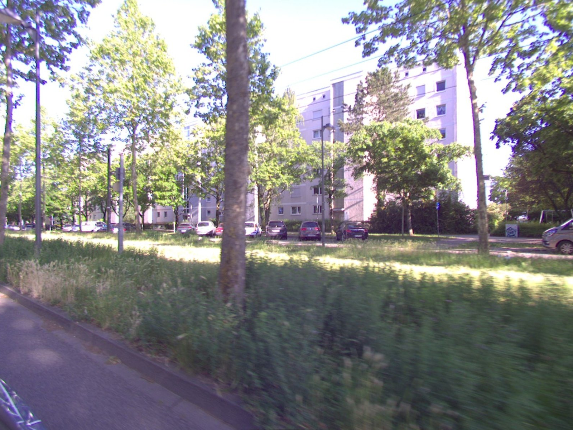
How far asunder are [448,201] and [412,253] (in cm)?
2220

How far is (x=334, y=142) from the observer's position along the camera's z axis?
1568 inches

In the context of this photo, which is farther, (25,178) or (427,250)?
(25,178)

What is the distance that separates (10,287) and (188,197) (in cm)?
5120

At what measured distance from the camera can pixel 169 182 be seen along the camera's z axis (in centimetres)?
4387

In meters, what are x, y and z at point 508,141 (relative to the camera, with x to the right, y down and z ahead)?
(12.92, -4.17, 20.68)

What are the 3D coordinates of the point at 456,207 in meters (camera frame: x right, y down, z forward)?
(15.72, -0.67, 32.86)

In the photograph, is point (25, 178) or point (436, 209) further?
point (25, 178)

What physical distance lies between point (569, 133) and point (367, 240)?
39.0ft

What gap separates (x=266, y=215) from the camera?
51487 millimetres

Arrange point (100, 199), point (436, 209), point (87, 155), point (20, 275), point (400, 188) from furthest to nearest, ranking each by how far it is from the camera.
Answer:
1. point (100, 199)
2. point (87, 155)
3. point (436, 209)
4. point (400, 188)
5. point (20, 275)

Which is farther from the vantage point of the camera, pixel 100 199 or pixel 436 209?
pixel 100 199

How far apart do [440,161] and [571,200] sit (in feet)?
34.9

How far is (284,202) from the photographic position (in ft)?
186

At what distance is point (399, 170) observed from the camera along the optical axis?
1024 inches

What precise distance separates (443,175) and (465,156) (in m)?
6.78

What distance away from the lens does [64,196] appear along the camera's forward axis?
69018mm

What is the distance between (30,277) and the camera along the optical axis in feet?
23.8

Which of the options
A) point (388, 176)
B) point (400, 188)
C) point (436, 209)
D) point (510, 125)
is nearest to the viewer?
point (510, 125)

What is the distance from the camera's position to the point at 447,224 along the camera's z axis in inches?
1322

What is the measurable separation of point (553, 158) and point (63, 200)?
73454 millimetres

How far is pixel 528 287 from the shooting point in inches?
271

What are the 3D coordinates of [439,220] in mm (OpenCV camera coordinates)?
(14377, 553, 33558)
